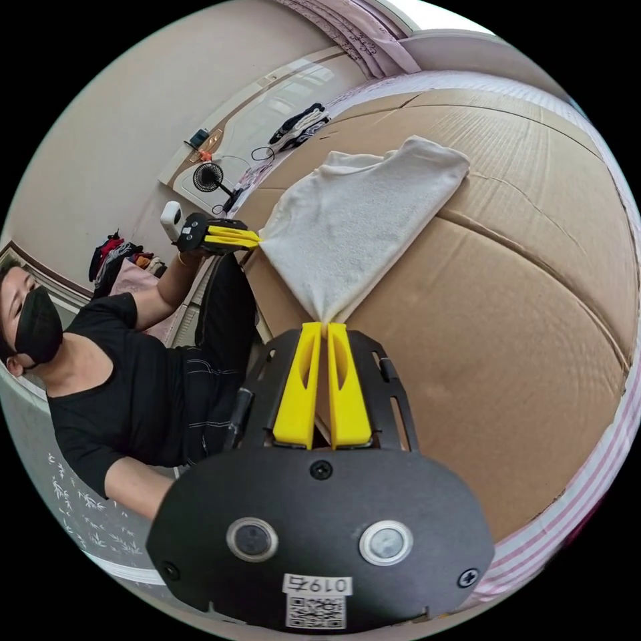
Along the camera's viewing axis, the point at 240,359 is 0.70 m out.
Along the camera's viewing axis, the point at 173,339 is 1.29 m out.
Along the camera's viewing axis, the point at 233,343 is 0.70 m out.
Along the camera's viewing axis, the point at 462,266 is 0.17 m out.
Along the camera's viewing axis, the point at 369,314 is 0.22 m out.
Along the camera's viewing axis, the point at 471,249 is 0.16 m out.
